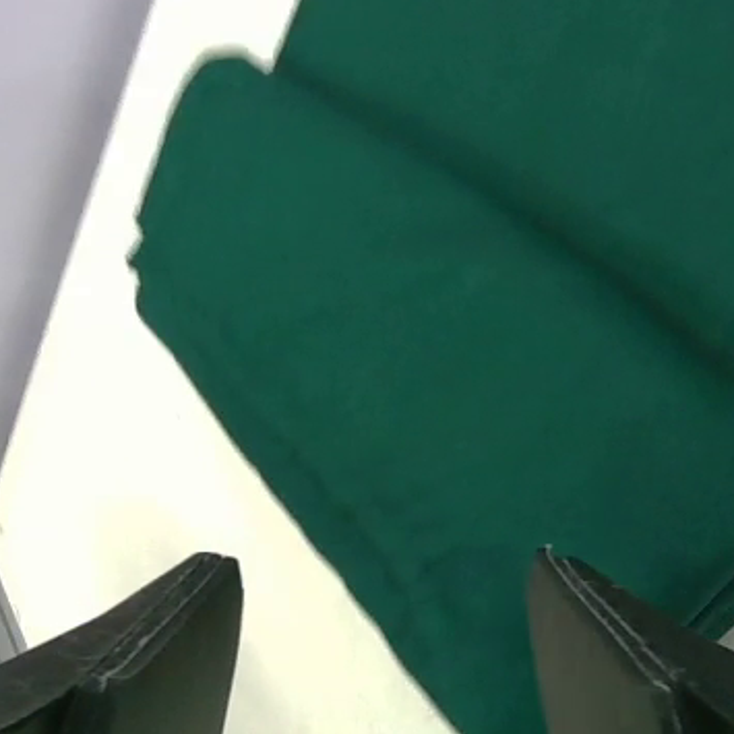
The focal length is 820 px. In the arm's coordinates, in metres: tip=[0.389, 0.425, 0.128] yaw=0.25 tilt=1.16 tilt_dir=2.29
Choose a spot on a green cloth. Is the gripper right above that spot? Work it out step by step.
Green cloth: at (610, 265)
Spot straight below the gripper: (608, 553)
Offset right in the picture: about -0.015 m
Offset up in the picture: about 0.085 m
Picture right, in the arm's axes = (cos(yaw), sin(yaw)) = (cos(0.25), sin(0.25)) = (0.969, 0.247)
Picture up, in the arm's axes = (-sin(yaw), cos(yaw)) = (-0.247, 0.969)
Move = offset right * picture right + offset up * picture up = -0.015 * (0.969, 0.247) + 0.085 * (-0.247, 0.969) = (-0.036, 0.079) m
Target = tip + move = (0.389, 0.425) + (-0.036, 0.079) = (0.353, 0.504) m
Distance to move = sqrt((-0.036)^2 + 0.079^2) = 0.087 m
Lined up (within 0.02 m)? 0.087 >= 0.02, so no
